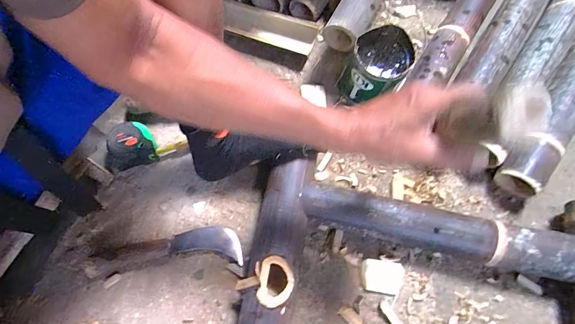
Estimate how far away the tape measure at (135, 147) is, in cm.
59.2
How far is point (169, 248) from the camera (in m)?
0.529
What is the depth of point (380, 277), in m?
0.505
